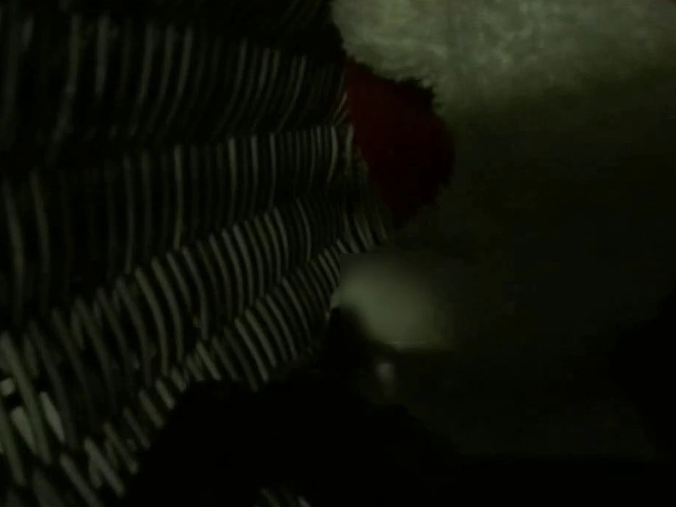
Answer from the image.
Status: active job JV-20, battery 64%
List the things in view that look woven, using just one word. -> Wickerwork
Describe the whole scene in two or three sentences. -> The photo is very dark, with a woven, wicker-like surface running down the left side. A fuzzy dark red shape sits near the top, next to a pale, fluffy-looking area. A blurry pale shape is near the middle, and much of the bottom is black.
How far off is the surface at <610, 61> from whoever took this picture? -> 5.1 inches
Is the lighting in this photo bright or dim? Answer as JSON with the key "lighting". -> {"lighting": "dim"}
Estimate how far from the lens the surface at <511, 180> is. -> 5.8 inches
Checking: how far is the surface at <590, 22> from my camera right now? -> 5.1 inches
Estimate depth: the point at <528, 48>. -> 5.3 inches
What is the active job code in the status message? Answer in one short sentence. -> The active job code is JV-20.
